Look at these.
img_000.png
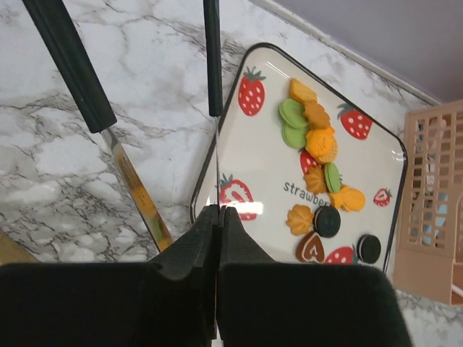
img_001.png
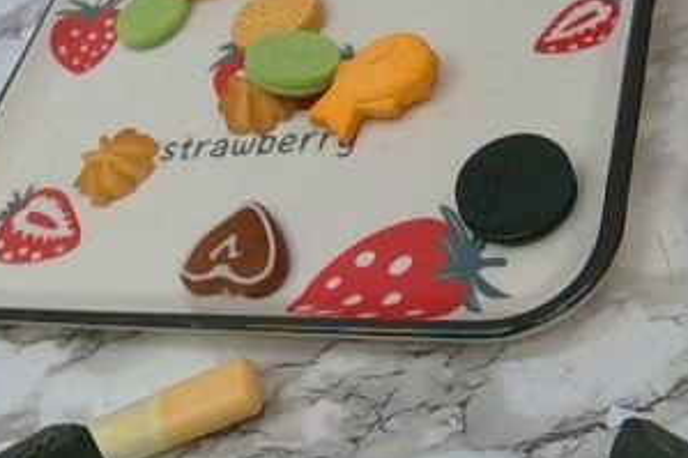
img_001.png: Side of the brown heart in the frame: left.
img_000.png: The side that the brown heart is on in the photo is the right.
